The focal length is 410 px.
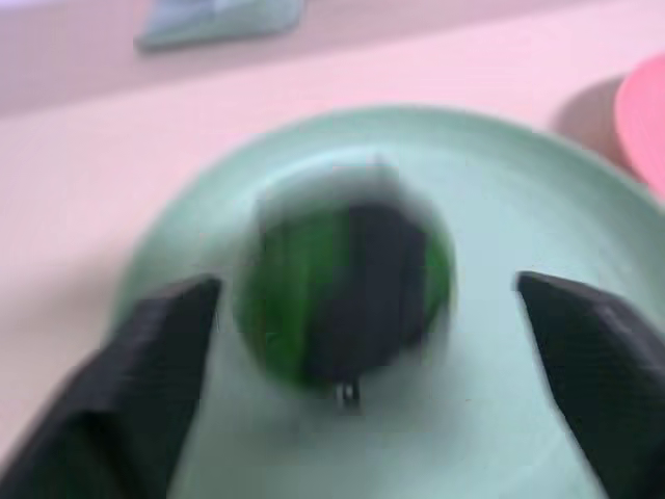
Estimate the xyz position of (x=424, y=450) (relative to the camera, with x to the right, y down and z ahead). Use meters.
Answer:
(0.027, 0.059, 0.119)

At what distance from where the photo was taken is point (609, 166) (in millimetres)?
162

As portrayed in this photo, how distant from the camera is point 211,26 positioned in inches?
11.83

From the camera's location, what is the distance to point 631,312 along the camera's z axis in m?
0.070

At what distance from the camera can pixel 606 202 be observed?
6.24 inches

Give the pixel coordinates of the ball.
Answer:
[349,296]

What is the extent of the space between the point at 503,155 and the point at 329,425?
0.142 m

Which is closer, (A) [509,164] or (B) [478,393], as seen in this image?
(B) [478,393]

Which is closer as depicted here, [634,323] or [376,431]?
[634,323]

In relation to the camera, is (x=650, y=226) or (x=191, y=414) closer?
(x=191, y=414)

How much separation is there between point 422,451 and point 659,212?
11.8 cm

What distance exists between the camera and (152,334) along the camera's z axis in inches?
2.60

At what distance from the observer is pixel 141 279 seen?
15.5 centimetres

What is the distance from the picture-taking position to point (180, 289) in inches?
3.23

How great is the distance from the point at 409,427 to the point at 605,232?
10.8 centimetres

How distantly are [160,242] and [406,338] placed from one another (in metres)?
0.109

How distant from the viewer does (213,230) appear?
6.93 inches

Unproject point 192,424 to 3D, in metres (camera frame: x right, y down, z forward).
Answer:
(-0.027, 0.034, 0.079)
